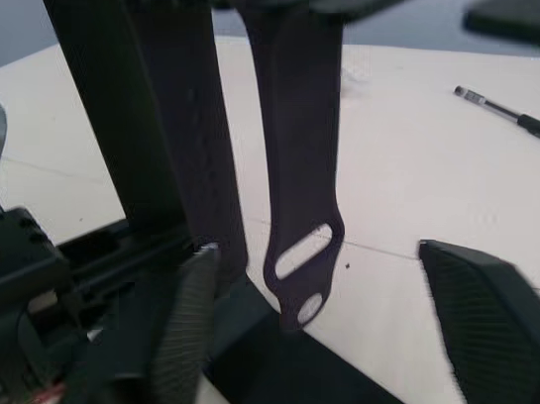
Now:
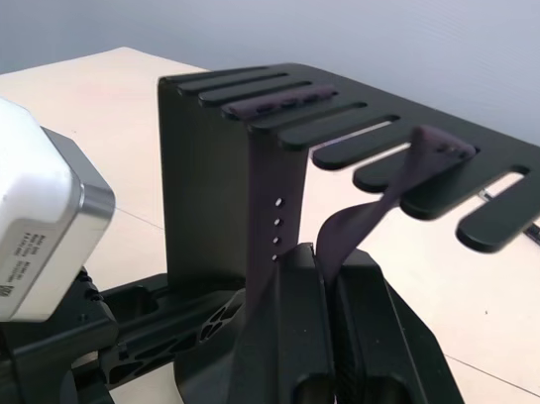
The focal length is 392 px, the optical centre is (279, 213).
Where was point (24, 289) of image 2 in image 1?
out of view
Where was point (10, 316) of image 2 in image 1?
out of view
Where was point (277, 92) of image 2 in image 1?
out of view
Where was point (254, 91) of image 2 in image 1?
out of view
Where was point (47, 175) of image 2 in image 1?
out of view
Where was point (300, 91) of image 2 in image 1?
out of view
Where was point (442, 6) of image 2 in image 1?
out of view
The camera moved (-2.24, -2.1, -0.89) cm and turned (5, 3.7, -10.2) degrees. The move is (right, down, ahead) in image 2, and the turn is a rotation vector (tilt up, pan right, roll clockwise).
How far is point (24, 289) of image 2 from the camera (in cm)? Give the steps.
Same point in image 1: out of view, so can't triangulate
Depth ~ 8.3 cm
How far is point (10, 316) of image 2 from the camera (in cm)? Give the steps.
Same point in image 1: out of view, so can't triangulate
Depth ~ 8.5 cm
